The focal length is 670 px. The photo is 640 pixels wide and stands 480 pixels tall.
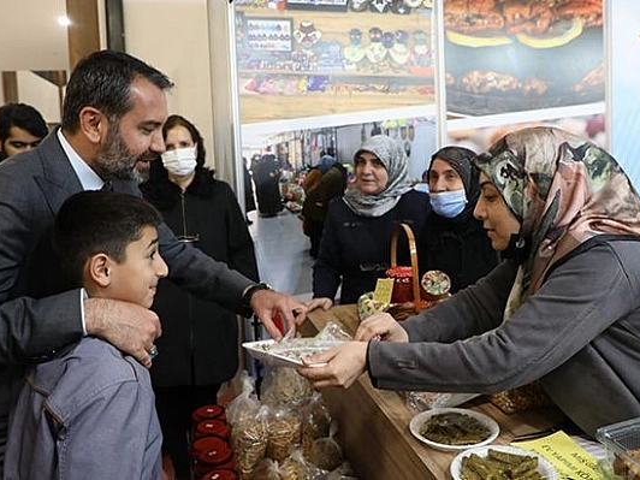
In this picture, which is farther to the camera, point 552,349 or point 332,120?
point 332,120

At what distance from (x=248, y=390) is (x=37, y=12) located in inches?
187

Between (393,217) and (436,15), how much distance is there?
46.2 inches

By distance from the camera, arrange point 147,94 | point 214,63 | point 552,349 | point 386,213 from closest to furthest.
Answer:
point 552,349, point 147,94, point 386,213, point 214,63

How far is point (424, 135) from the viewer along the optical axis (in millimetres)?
3342

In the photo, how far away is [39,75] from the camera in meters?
9.23

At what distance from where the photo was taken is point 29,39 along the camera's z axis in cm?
650

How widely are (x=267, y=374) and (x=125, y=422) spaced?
892 mm

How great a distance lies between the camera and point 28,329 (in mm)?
1211

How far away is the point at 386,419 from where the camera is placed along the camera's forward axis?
1416 millimetres

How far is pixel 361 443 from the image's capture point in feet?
5.27

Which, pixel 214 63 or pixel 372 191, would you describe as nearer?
pixel 372 191

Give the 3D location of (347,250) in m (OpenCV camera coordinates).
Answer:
(0.11, 0.04, 2.73)

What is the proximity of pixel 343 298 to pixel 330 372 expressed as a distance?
145cm

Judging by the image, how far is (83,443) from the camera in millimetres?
1146

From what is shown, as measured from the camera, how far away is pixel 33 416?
1.24 metres

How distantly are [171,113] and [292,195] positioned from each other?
0.81 meters

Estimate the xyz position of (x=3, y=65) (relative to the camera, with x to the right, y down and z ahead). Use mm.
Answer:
(-3720, -2047, 7941)

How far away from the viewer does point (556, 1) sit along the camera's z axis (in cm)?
351

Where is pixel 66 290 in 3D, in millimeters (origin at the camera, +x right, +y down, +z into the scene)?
(-521, 104, 1392)

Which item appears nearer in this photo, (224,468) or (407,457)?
(407,457)

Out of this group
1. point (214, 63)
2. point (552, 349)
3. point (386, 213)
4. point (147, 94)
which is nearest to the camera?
point (552, 349)

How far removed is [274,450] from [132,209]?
2.37 feet
